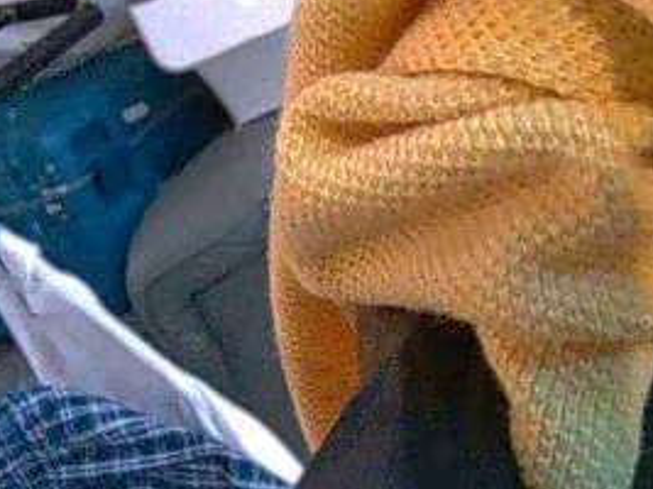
From the camera, how far is the spot at pixel (x=250, y=426)?
Approximately 67.1 centimetres.
What's the as-the-crow-flies distance from the spot at pixel (x=404, y=13) to the spot at pixel (x=250, y=426)?
Approximately 61.9 centimetres.
How far from the spot at pixel (x=346, y=86) is the spot at pixel (x=328, y=62)?
Approximately 0.5 centimetres.
Judging from the image, how far is the spot at pixel (x=338, y=270) from the spot at pixel (x=394, y=475)?
Approximately 1.7 centimetres.
is the spot at pixel (x=394, y=475) closer than 8.7 centimetres to the camera
Answer yes or no.
Yes.
From the viewpoint of this shot, is the spot at pixel (x=328, y=62) under 4 centimetres away? Answer yes or no.
No.
Could you estimate how far the spot at pixel (x=346, y=86) is from the camera?
Approximately 7.0 centimetres.
How far is the spot at pixel (x=338, y=270) from me, looking through this camera?
Approximately 7.2 centimetres.
